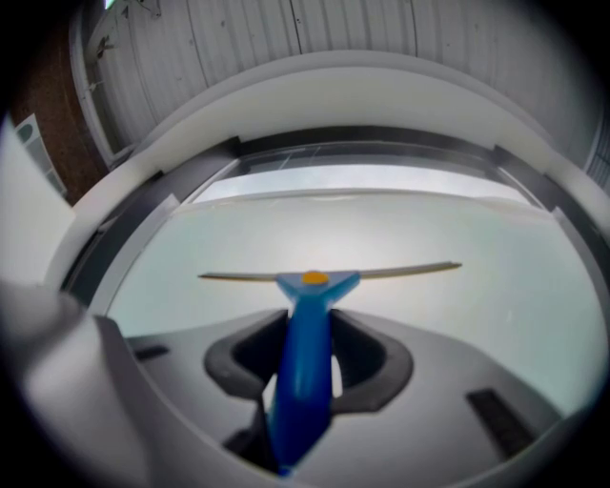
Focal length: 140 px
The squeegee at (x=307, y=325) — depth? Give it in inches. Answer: Close to 3.5 inches.
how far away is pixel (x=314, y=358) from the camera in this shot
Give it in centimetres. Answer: About 7.2 centimetres from the camera.
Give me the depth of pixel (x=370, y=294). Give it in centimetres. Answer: Estimated at 14.7 centimetres.
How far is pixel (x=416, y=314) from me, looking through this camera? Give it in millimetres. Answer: About 121 millimetres from the camera.
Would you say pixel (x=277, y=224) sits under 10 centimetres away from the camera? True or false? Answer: false
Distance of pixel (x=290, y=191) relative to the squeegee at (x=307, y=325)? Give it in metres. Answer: 0.284 metres or so.
